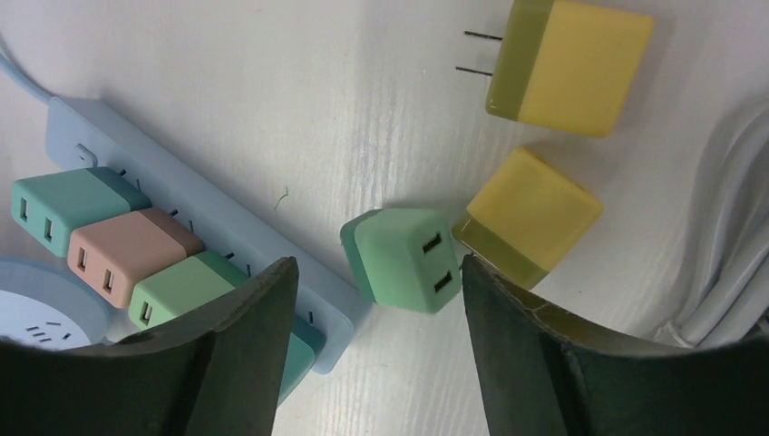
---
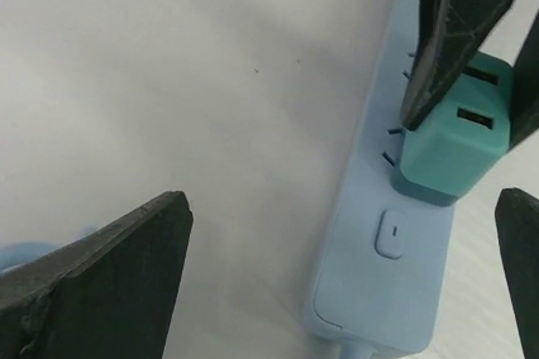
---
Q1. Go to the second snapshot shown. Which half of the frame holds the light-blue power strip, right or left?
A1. Right.

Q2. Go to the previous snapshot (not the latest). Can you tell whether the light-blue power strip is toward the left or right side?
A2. Left.

